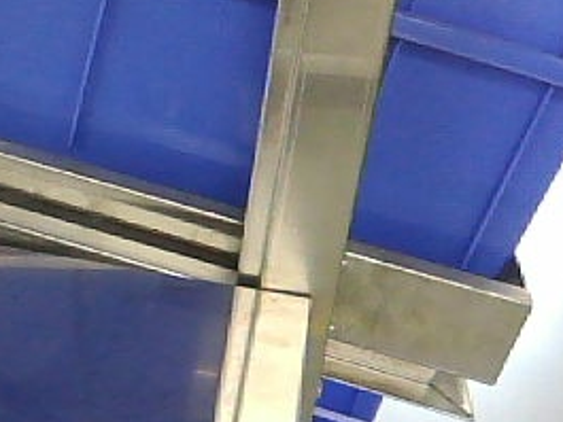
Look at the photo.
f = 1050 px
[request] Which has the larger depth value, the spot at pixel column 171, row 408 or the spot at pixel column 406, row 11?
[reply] The spot at pixel column 406, row 11.
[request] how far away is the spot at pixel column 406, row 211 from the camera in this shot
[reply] Roughly 75.9 centimetres.
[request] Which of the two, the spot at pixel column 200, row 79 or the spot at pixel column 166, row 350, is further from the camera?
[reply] The spot at pixel column 200, row 79.
